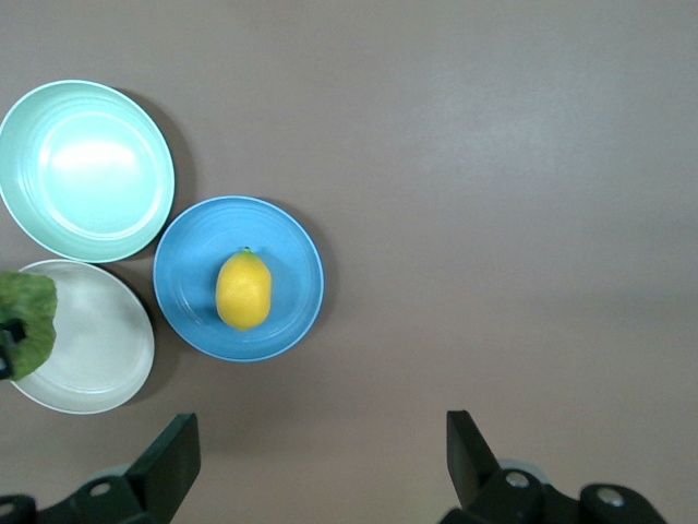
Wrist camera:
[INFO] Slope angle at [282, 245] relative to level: 3 degrees
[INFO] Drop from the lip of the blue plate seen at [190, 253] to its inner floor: 2 cm
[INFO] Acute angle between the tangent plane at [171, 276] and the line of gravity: 63 degrees
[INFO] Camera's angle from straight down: 11 degrees
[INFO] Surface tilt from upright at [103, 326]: 88 degrees
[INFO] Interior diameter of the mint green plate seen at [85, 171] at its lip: 18 cm
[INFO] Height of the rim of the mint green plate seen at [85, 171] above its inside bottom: 2 cm
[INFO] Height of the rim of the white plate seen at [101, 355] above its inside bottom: 2 cm
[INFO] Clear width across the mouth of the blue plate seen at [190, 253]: 19 cm
